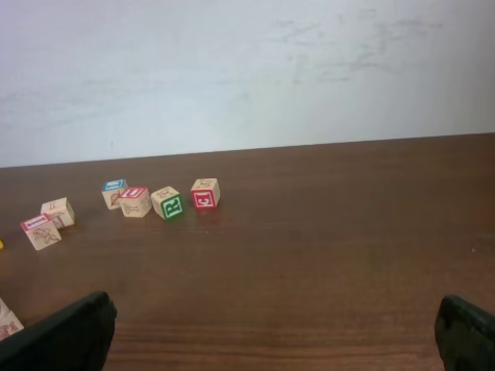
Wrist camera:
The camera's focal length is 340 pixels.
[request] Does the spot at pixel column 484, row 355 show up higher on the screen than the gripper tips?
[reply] No.
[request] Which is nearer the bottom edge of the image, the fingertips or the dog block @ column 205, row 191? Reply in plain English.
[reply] The fingertips are closer to the bottom edge than the dog block @ column 205, row 191.
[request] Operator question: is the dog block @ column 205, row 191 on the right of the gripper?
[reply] No
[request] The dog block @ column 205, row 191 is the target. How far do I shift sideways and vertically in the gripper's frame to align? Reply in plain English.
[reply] Move the gripper 9.3 centimeters to the left and 12.3 centimeters down.
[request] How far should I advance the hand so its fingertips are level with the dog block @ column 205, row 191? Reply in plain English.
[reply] Approximately 33.8 centimeters.
